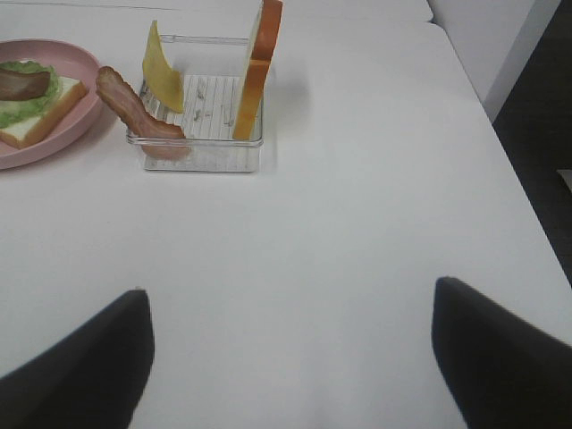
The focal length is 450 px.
the crust at (40, 130) approach depth from fingertips (cm): 37.2
left/right shift for the crust at (40, 130) (cm; positive means right): -25.0
